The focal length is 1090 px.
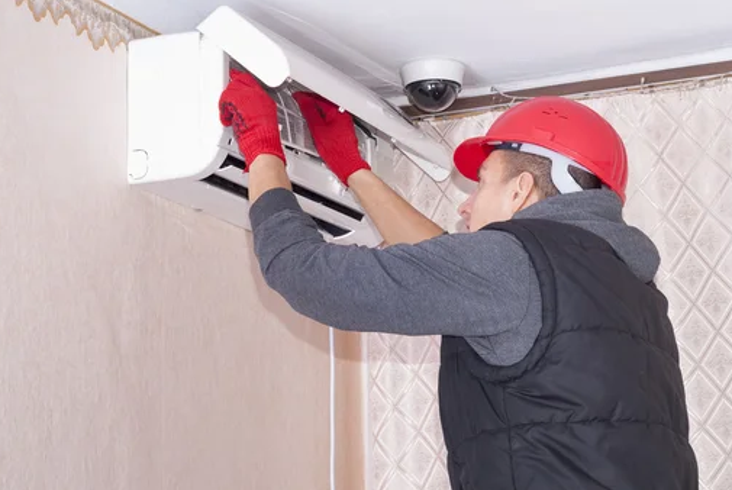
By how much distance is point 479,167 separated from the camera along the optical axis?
81.6 inches

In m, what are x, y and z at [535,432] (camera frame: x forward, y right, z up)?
(1.54, 0.24, -0.27)

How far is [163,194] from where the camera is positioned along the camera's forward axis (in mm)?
2075

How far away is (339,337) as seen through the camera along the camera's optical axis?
269 centimetres

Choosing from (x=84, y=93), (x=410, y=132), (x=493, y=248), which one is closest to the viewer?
(x=493, y=248)

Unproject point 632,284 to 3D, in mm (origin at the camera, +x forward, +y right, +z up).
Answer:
(1663, 409, -61)

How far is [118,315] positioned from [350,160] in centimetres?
57

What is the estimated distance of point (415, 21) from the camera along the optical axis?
2.14 metres

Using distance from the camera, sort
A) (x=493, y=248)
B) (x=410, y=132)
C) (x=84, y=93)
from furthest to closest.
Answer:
(x=410, y=132)
(x=84, y=93)
(x=493, y=248)

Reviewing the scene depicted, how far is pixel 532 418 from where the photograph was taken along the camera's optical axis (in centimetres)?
154

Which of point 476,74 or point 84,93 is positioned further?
point 476,74

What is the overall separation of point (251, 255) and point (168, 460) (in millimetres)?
523

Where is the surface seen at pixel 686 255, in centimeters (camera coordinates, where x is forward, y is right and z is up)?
(243, 72, -2)

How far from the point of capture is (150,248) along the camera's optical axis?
80.1 inches

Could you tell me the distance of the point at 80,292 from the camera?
1.84 meters

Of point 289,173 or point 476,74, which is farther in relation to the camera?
point 476,74

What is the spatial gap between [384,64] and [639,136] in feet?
2.03

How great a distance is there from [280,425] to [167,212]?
0.58m

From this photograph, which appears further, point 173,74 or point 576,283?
point 173,74

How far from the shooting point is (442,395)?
168cm

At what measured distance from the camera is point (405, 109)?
269 centimetres

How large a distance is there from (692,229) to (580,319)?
0.99 metres

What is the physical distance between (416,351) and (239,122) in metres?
1.01
